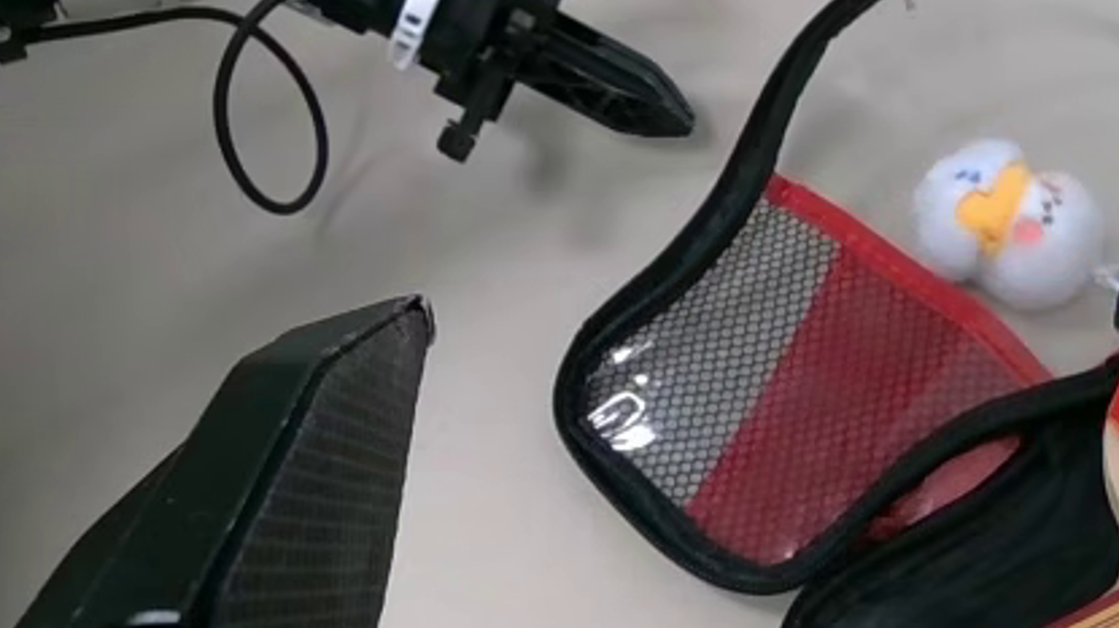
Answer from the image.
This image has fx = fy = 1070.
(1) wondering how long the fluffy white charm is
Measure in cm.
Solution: 5.9
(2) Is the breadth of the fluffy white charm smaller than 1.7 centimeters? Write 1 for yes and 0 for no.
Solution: 0
